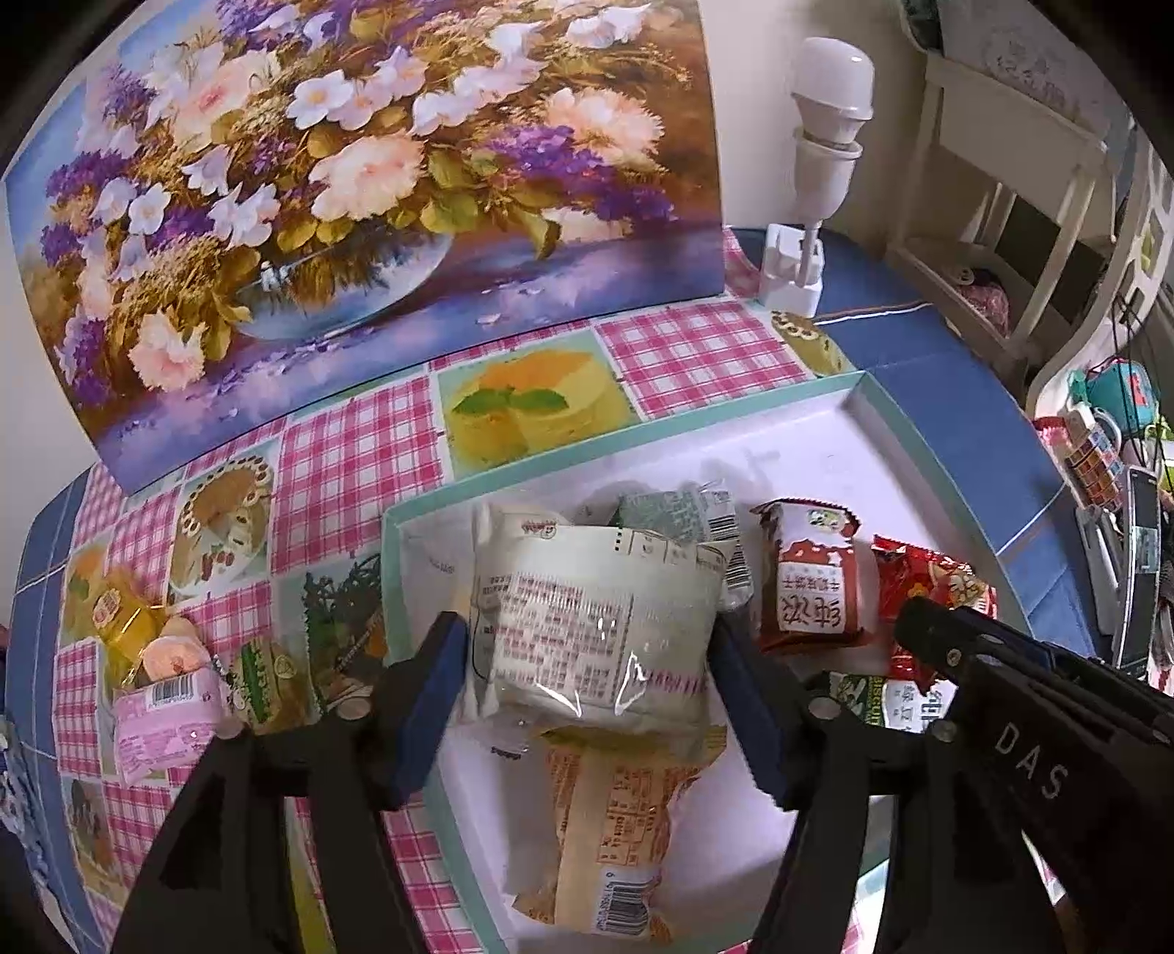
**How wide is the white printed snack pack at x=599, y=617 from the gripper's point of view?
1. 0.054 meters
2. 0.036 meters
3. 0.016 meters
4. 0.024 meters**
1

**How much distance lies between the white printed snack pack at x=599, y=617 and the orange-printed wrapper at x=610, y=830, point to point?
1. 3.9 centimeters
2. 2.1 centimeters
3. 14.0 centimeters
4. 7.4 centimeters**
4

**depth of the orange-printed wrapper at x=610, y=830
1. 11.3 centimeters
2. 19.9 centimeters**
1

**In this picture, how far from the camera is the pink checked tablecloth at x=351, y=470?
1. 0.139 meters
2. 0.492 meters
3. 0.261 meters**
3

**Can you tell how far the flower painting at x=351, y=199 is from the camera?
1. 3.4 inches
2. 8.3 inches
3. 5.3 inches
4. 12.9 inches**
2

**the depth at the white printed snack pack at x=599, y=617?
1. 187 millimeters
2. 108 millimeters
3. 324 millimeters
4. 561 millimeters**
2

